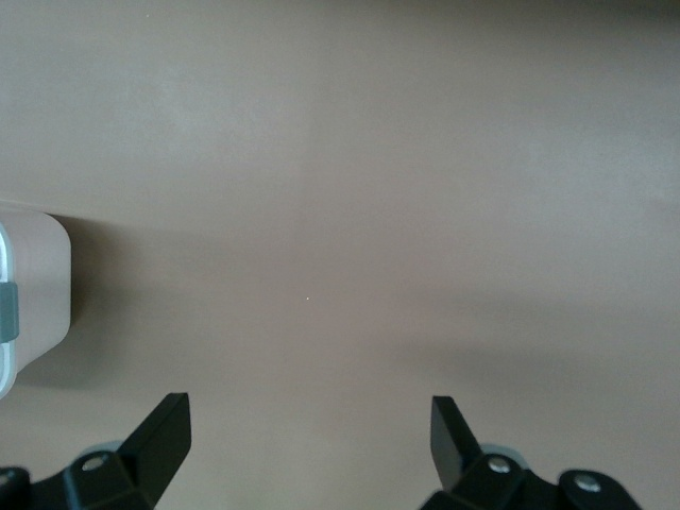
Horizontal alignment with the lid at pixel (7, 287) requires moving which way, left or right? Left.
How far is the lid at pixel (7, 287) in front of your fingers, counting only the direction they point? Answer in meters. 0.267 meters.
